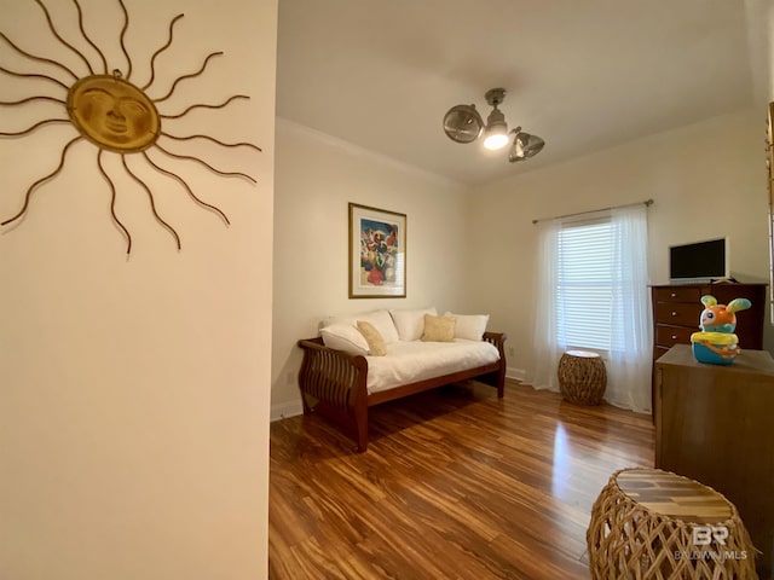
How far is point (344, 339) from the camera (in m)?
2.40
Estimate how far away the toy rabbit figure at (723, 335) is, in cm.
130.3
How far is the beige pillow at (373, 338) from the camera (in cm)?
257.0
